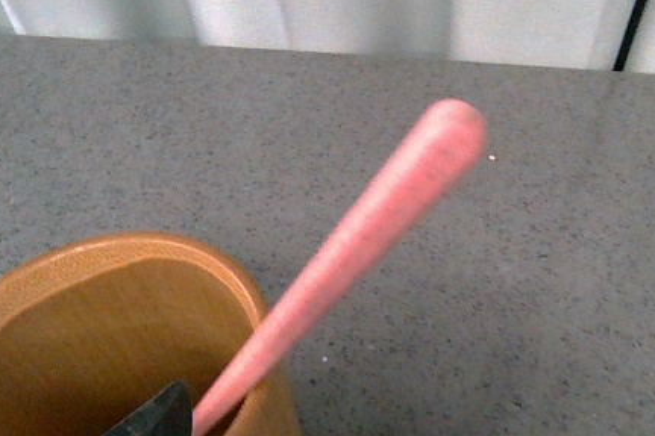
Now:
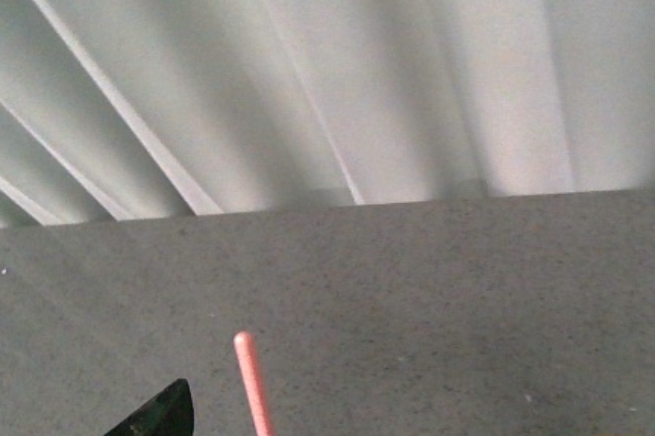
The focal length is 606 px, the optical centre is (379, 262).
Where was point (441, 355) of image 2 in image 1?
[59, 206]
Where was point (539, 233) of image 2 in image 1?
[231, 86]
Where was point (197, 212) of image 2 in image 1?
out of view
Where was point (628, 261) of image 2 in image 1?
[326, 122]
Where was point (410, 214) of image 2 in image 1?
[80, 51]
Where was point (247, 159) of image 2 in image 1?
out of view
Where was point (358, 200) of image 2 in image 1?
[17, 28]
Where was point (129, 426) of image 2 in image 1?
on the gripper
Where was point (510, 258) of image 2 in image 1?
[188, 107]
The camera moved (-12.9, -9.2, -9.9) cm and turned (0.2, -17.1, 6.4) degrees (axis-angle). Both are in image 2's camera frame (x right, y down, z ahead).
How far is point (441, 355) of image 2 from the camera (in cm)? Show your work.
Match in image 1: (59, 206)
Lens distortion: small
Without the rotation = (59, 206) rotated by (-0.2, 17.1, -6.4) degrees = (260, 237)
Parallax in x = 260 - 441 = -181 px
Pixels from centre = 260 - 379 = -119 px
Depth = (focal length * move right - pixels from centre * move ahead) / parallax = (606 * (-12.9) - (-119) * (-9.9)) / (-181) = (-7817.4 - 1178.1) / (-181) = -8995.5 / (-181) = 49.7 cm
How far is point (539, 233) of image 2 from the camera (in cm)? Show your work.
Match in image 1: (231, 86)
Lens distortion: small
Without the rotation = (231, 86) rotated by (-0.2, 17.1, -6.4) degrees = (397, 101)
Parallax in x = 397 - 539 = -142 px
Pixels from centre = 397 - 379 = 18 px
Depth = (focal length * move right - pixels from centre * move ahead) / parallax = (606 * (-12.9) - 18 * (-9.9)) / (-142) = (-7817.4 - (-178.2)) / (-142) = -7639.2 / (-142) = 53.8 cm
